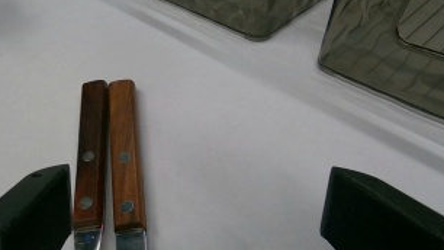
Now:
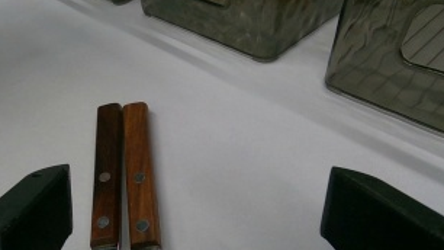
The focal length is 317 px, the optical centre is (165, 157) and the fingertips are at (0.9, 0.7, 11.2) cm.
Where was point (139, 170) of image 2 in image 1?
[125, 149]
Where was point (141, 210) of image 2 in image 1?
[126, 190]
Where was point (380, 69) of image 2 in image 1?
[375, 49]
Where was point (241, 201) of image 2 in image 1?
[230, 183]
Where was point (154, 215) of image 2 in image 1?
[139, 196]
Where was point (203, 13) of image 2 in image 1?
out of view
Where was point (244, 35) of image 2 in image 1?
[237, 12]
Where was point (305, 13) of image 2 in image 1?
out of view
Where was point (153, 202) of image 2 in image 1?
[138, 183]
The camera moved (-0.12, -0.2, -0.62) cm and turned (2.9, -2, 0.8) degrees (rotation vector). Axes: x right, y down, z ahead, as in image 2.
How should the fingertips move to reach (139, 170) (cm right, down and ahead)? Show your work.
In image 1: (125, 149)
Lens distortion: small
With the camera's turn undone = (125, 149) rotated by (-2.9, 2, -0.8) degrees = (136, 166)
Disparity in y = 166 - 170 = -4 px, too small to triangulate
Depth: about 16.2 cm
Right of the camera = (x - centre x) * depth / focal length = (139 - 165) * 16.2 / 317 = -1.3 cm
Down from the camera = (y - centre y) * depth / focal length = (170 - 157) * 16.2 / 317 = 0.7 cm
Offset = (right, down, depth) - fingertips = (-1.3, 0.7, 16.2) - (0.9, 0.7, 11.2) = (-2.2, 0.0, 5.0) cm
Between the fingers? no
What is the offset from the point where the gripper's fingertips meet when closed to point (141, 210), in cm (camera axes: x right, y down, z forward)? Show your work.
In image 1: (126, 190)
Lens distortion: small
With the camera's turn undone = (126, 190) rotated by (-2.9, 2, -0.8) degrees = (138, 207)
Disparity in x = 138 - 141 = -3 px, too small to triangulate
Depth: about 14.6 cm
Right of the camera = (x - centre x) * depth / focal length = (141 - 165) * 14.6 / 317 = -1.1 cm
Down from the camera = (y - centre y) * depth / focal length = (210 - 157) * 14.6 / 317 = 2.4 cm
Offset = (right, down, depth) - fingertips = (-1.1, 2.4, 14.6) - (0.9, 0.7, 11.2) = (-2.0, 1.7, 3.4) cm
Between the fingers? no
